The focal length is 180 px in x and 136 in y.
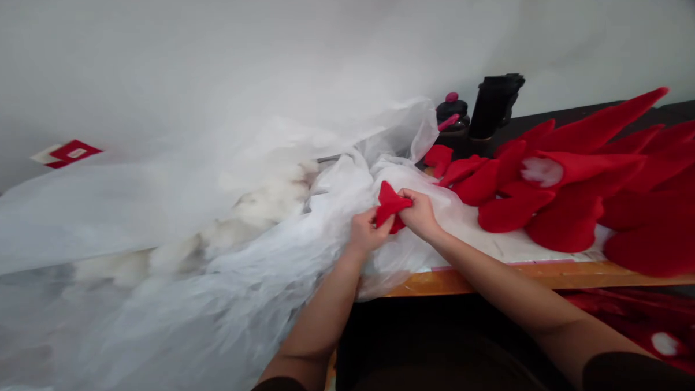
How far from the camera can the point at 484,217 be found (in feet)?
1.09

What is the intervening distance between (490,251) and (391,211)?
0.21 metres

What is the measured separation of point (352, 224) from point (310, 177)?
0.27 metres

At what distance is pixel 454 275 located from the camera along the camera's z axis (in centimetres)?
30.9

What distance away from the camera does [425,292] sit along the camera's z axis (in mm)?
306

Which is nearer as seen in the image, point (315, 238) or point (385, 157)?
point (315, 238)

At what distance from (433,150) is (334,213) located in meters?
0.36

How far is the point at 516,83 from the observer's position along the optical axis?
338mm

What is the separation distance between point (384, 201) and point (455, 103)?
0.42 m

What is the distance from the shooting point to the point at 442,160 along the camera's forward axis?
0.46 meters

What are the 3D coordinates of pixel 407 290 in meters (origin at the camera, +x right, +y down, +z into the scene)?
(0.103, 0.216, 0.310)

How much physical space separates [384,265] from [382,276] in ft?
0.08

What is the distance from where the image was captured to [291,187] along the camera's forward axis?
1.393 ft

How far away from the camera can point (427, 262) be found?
0.33 m

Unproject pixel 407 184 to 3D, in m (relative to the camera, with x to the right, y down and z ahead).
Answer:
(0.125, -0.032, 0.367)

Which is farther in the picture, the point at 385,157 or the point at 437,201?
the point at 385,157

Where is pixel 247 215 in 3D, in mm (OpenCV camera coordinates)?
(-208, 56, 417)

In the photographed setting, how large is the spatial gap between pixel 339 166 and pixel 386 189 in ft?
0.48

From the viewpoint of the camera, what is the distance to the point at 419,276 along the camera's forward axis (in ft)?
1.04

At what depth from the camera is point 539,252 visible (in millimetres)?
285

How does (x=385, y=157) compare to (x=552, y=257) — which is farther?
(x=385, y=157)
